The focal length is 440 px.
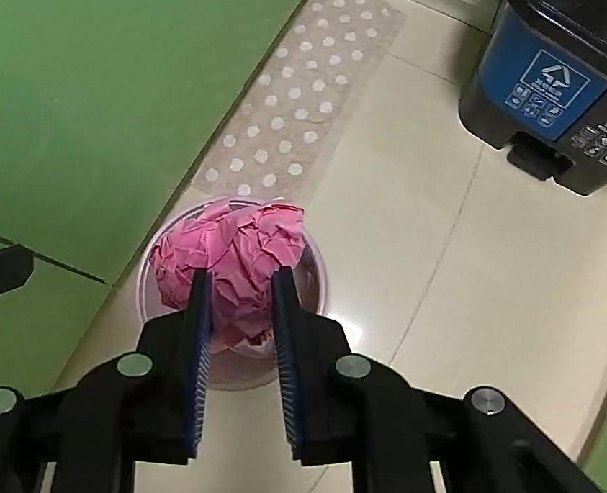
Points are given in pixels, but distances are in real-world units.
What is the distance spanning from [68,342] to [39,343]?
0.280 ft

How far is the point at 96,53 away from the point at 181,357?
39.5 centimetres

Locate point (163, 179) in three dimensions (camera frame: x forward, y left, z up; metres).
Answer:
(0.671, 0.220, 0.104)

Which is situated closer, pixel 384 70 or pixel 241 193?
pixel 241 193

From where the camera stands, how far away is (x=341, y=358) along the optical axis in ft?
0.28

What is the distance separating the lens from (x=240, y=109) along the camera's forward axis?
0.82 meters

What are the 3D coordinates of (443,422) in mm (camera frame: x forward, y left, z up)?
(75, -26, -33)

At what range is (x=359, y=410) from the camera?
0.08 meters

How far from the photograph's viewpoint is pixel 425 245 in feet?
2.52

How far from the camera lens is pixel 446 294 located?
29.53 inches

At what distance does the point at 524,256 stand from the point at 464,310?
6.32 inches

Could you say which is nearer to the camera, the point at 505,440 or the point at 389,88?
the point at 505,440

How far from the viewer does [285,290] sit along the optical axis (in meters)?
0.12

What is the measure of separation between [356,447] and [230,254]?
0.275 feet

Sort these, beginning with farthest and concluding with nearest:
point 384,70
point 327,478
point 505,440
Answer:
point 384,70, point 327,478, point 505,440

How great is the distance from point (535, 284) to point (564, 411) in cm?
25.9

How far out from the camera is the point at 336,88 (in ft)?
2.74

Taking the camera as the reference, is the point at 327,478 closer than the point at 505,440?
No

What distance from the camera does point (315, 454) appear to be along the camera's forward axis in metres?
0.07

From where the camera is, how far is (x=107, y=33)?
367 mm

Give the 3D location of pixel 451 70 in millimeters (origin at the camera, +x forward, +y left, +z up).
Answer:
(849, -323, 355)

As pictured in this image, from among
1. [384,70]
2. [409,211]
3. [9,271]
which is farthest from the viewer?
[384,70]

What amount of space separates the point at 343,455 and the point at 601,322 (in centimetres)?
89.9
